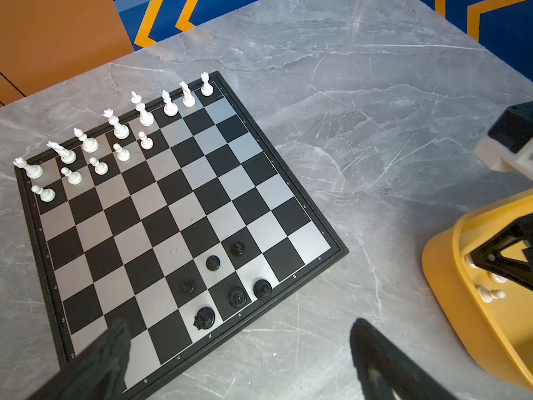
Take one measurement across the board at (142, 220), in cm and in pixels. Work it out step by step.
Physical size ≈ 28.1 cm
Edge pixels: (94, 152), (226, 338)
Size in the image = √((226 − 94)² + (338 − 152)²) = 228 px
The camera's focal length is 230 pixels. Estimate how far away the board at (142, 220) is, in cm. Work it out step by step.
Depth = focal length × physical size ÷ size in the image = 230 × 28.1 ÷ 228 = 28.3 cm
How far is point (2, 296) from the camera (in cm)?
27.4
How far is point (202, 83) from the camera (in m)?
0.36
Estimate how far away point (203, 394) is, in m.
0.24
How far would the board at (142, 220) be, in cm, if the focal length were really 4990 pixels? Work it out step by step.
Depth = focal length × physical size ÷ size in the image = 4990 × 28.1 ÷ 228 = 615.0 cm
